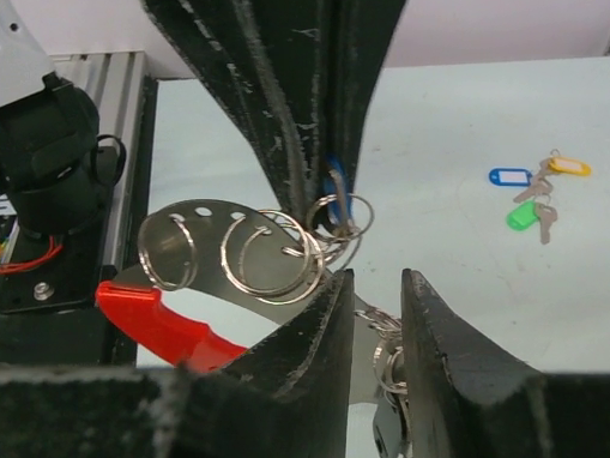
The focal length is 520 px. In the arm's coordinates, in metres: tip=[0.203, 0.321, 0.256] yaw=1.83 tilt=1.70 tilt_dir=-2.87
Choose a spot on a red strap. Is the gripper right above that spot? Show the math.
Red strap: pixel (137, 303)
Spot straight below the gripper: below the image
Error right in the image ≈ -0.075 m
Error up in the image ≈ 0.003 m
Image right, in the arm's axes = (cos(yaw), sin(yaw)) = (cos(1.83), sin(1.83)) = (-0.256, 0.967)
Image up, in the arm's axes = (-sin(yaw), cos(yaw)) = (-0.967, -0.256)
Move = error right × image right + error up × image up = -0.075 × (-0.256, 0.967) + 0.003 × (-0.967, -0.256) = (0.016, -0.073) m
Target = tip + move = (0.203, 0.321) + (0.016, -0.073) = (0.219, 0.248) m
Length of the move = √(0.016² + (-0.073)²) = 0.075 m
Lined up (within 0.02 m)? 0.075 ≥ 0.02, so no
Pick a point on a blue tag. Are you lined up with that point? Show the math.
Blue tag: pixel (503, 176)
Spot straight below the gripper: below the image
Error right in the image ≈ 0.154 m
Error up in the image ≈ 0.346 m
Image right, in the arm's axes = (cos(yaw), sin(yaw)) = (cos(1.83), sin(1.83)) = (-0.256, 0.967)
Image up, in the arm's axes = (-sin(yaw), cos(yaw)) = (-0.967, -0.256)
Move = error right × image right + error up × image up = 0.154 × (-0.256, 0.967) + 0.346 × (-0.967, -0.256) = (-0.374, 0.060) m
Target = tip + move = (0.203, 0.321) + (-0.374, 0.060) = (-0.171, 0.381) m
Length of the move = √((-0.374)² + 0.060²) = 0.379 m
Lined up (within 0.02 m)? 0.379 ≥ 0.02, so no
